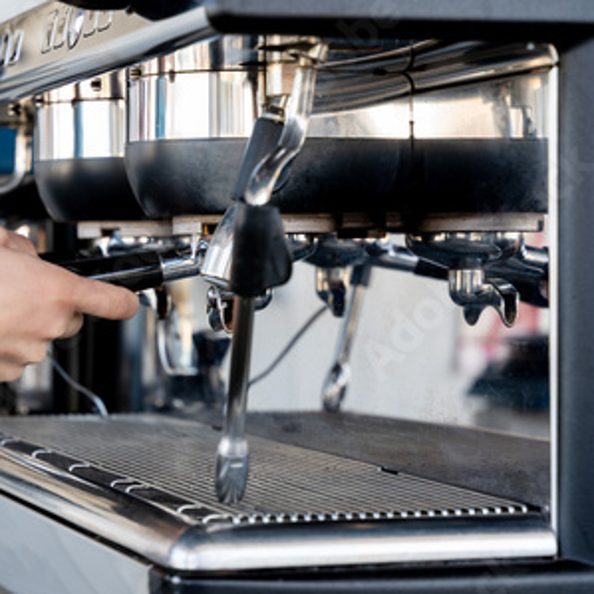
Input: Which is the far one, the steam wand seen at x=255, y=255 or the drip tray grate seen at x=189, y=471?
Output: The drip tray grate is further.
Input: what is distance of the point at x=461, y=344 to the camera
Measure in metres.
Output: 1.626 m or so.
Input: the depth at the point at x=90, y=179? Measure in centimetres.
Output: Roughly 170.5 cm.
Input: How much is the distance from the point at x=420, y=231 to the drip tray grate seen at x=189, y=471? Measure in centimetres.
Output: My estimate is 25.9 cm.
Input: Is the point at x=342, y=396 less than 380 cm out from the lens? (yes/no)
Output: Yes.
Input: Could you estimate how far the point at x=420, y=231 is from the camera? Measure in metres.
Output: Around 1.574 m.
